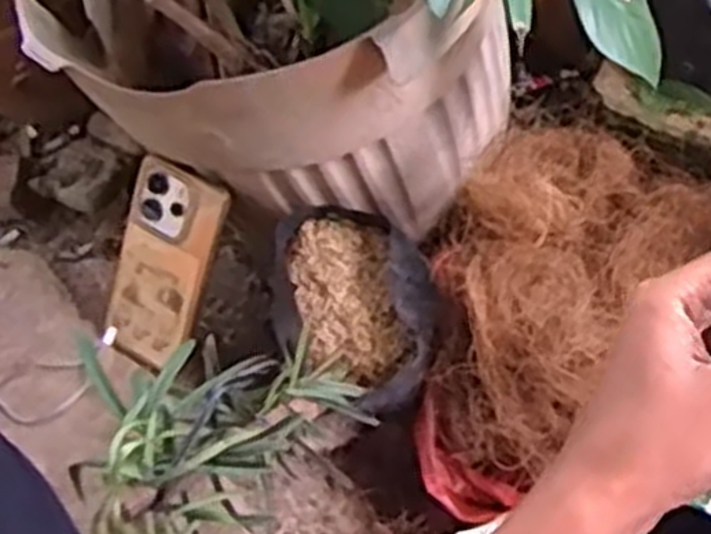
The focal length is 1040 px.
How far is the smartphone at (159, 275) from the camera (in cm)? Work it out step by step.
Opposite edges: (190, 172), (133, 360)
Actual span across the view ≈ 15.1 cm
Span in pixels = √((190 − 133)² + (360 − 172)²) = 196 px
Distance from the camera = focal length × actual span / span in pixels = 1040 × 15.1 / 196 = 80.1 cm
